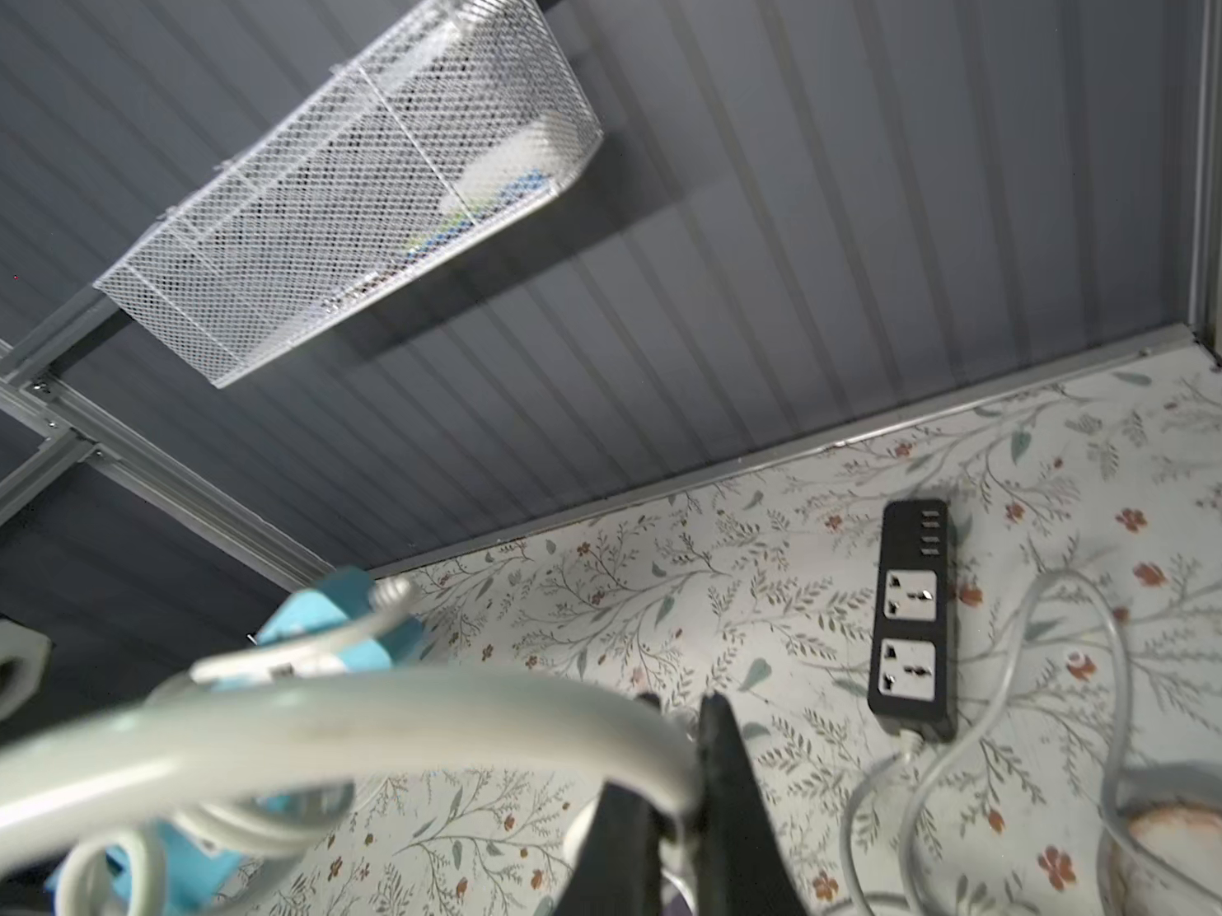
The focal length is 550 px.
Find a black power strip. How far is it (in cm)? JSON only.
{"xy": [912, 625], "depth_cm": 38.0}
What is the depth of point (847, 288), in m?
0.497
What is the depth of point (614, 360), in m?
0.578
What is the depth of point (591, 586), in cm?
60.5
